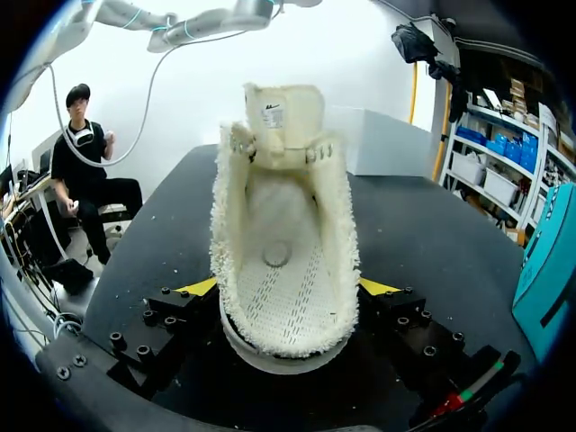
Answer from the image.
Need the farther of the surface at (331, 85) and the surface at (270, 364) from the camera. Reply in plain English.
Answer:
Seen from the camera, of the surface at (331, 85) and the surface at (270, 364) the further one is the surface at (331, 85).
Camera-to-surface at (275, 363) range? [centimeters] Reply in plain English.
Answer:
In this image, the depth of the surface at (275, 363) is roughly 6.0 centimeters.
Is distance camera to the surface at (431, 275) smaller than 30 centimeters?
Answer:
yep
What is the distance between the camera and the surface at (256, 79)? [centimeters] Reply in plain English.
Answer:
The distance from the camera to the surface at (256, 79) is 118.6 centimeters.
